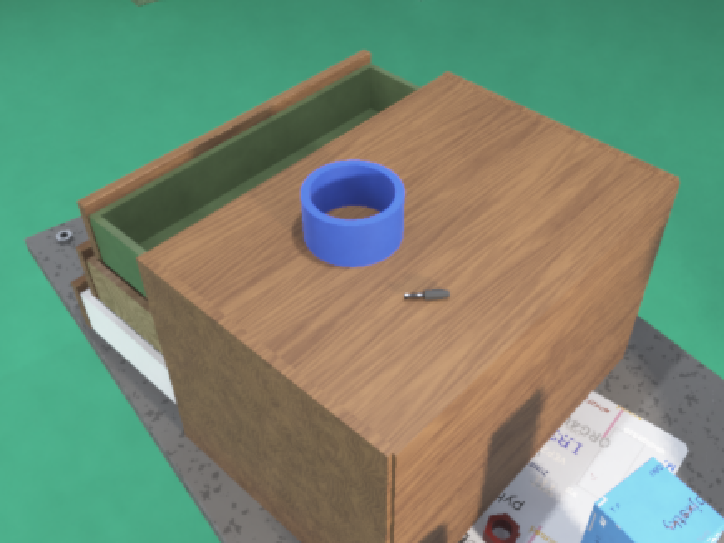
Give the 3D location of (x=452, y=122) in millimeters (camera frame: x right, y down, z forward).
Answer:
(98, -162, 867)

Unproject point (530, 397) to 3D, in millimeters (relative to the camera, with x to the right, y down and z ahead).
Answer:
(159, 119, 758)

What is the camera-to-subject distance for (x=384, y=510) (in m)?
0.626

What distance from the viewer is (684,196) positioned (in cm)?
242.7

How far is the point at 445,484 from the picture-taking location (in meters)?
0.690

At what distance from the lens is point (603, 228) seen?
0.741 meters

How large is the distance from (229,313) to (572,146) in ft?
1.315

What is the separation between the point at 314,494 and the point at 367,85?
524 millimetres

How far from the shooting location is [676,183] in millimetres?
787

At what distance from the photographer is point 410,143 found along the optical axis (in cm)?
84.0

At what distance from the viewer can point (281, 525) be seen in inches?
32.75

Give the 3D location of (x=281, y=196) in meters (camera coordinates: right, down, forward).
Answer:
(-0.077, -0.072, 0.779)

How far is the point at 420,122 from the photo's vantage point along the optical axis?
0.868 m

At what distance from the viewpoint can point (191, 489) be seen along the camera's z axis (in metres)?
0.864
